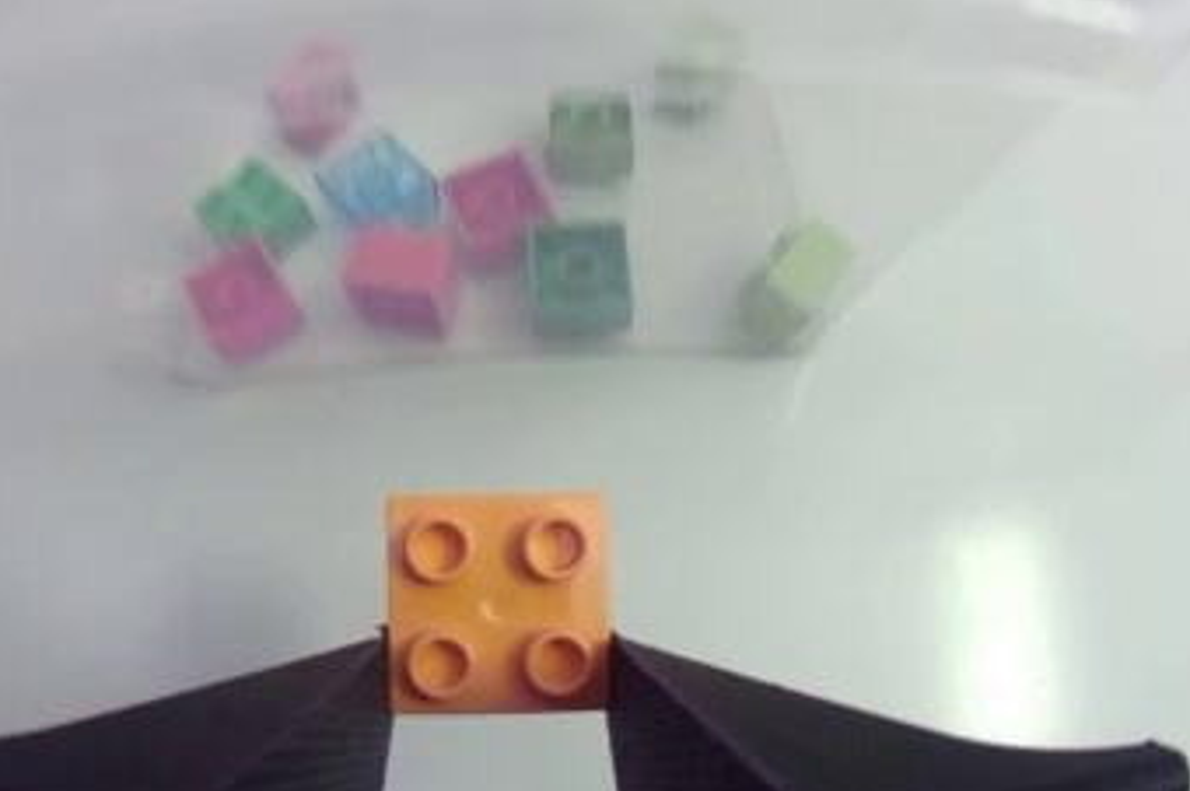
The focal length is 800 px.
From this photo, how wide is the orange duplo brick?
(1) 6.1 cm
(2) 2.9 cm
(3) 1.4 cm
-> (2) 2.9 cm
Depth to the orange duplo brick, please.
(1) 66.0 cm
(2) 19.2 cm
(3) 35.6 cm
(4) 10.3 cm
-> (4) 10.3 cm
